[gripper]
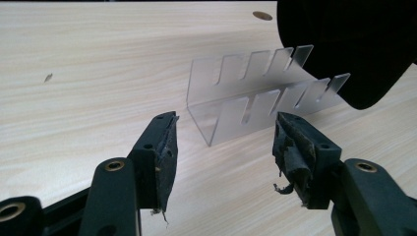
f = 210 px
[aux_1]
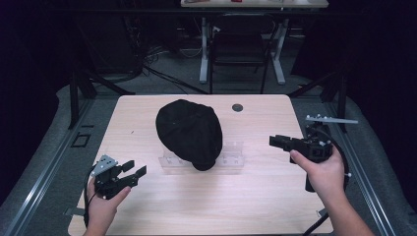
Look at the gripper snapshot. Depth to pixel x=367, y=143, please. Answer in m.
0.283m
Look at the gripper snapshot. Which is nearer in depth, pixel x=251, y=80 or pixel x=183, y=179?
pixel x=183, y=179
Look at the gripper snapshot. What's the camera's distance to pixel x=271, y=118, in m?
0.249m
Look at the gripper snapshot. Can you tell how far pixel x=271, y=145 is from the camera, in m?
0.253m
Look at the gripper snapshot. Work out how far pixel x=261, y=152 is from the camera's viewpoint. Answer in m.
0.243m
